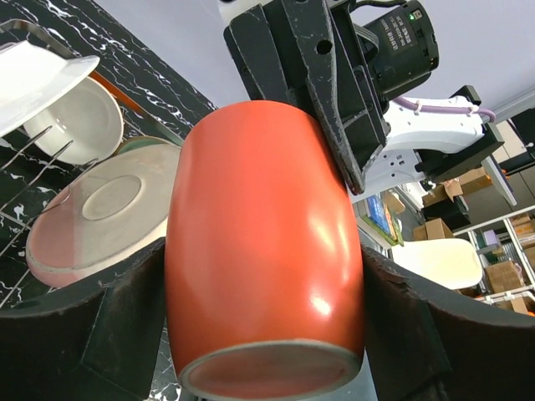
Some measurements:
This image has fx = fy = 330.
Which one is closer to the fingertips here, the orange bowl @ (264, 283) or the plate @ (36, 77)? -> the orange bowl
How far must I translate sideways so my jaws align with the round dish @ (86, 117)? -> left 235 millimetres
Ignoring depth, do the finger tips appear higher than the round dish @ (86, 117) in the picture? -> no
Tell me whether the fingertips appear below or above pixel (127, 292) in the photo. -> above
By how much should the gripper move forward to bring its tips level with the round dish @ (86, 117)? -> approximately 272 millimetres
